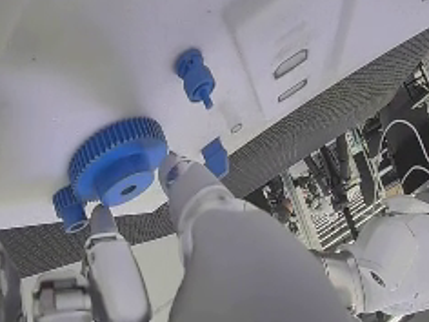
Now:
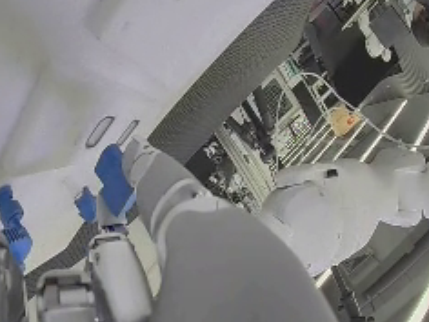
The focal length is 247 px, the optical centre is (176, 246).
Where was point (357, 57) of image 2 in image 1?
[420, 140]
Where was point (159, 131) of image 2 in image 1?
[283, 123]
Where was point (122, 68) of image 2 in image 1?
[341, 9]
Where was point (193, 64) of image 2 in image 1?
[354, 58]
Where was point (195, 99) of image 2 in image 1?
[320, 106]
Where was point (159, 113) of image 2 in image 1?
[305, 95]
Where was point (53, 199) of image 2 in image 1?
[199, 124]
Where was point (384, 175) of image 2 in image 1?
out of view
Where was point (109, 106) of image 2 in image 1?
[311, 41]
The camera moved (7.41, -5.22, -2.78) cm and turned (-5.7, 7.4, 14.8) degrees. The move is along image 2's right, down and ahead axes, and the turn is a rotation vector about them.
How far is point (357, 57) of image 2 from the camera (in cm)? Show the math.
Same point in image 1: (420, 140)
Lens distortion: too large to triangulate
Estimated depth ~ 241.9 cm
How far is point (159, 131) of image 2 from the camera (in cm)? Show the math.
Same point in image 1: (283, 123)
Lens distortion: too large to triangulate
Estimated depth ~ 27.7 cm
